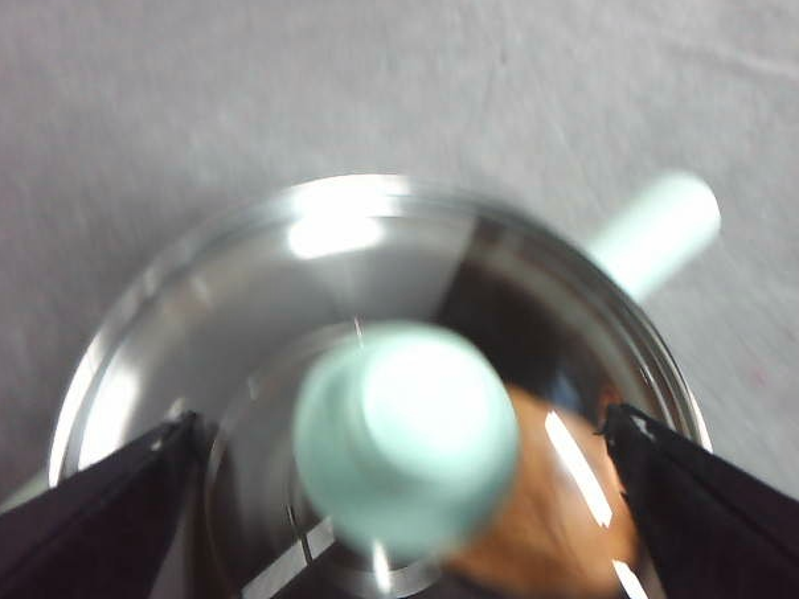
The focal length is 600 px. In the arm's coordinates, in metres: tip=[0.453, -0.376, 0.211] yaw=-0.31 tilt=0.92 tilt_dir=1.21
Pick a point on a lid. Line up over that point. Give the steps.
Lid: pixel (218, 333)
Going straight down, the gripper lands at: (411, 426)
Gap right in the image ≈ -0.053 m
Gap up in the image ≈ 0.040 m
Image right, in the arm's axes = (cos(yaw), sin(yaw)) = (cos(-0.31), sin(-0.31)) = (0.952, -0.305)
Image up, in the arm's axes = (-sin(yaw), cos(yaw)) = (0.305, 0.952)
Move = gap right · image right + gap up · image up = -0.053 · (0.952, -0.305) + 0.040 · (0.305, 0.952) = (-0.038, 0.054) m
Target = tip + move = (0.453, -0.376) + (-0.038, 0.054) = (0.415, -0.322) m
Distance to move = √((-0.038)² + 0.054²) = 0.066 m
Lined up before moving (within 0.02 m)? 0.066 ≥ 0.02, so no
